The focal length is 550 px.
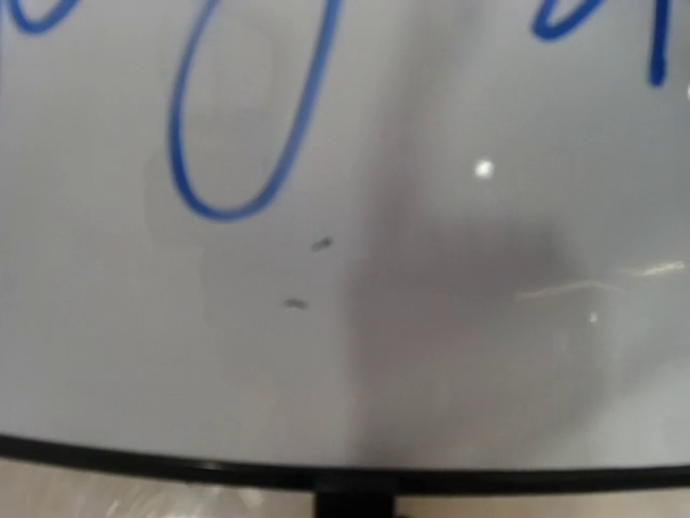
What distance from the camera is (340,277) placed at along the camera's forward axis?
14.5 cm

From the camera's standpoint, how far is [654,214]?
0.15 metres

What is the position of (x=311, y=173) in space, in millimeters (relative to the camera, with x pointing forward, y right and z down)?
(149, -8, -23)

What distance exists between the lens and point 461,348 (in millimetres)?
141

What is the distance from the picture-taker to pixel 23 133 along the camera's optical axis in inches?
6.03

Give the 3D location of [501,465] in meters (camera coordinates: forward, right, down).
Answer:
(0.131, 0.041, 0.052)

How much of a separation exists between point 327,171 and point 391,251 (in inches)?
1.12

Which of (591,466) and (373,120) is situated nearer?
(591,466)

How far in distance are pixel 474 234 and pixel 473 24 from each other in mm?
64

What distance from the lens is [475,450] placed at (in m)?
0.13

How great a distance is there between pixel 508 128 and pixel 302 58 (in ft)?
0.21

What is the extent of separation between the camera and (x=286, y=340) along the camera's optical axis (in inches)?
5.59

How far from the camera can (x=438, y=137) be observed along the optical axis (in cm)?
15.2

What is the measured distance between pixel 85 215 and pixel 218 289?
1.80 inches

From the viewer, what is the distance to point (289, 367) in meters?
0.14

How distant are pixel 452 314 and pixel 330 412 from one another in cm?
4.1

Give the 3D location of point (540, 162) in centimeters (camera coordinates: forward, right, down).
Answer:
(15.0, 5.7, -2.8)

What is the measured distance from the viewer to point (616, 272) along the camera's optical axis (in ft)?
0.48

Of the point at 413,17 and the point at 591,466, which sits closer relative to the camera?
the point at 591,466

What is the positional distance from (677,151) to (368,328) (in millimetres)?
108
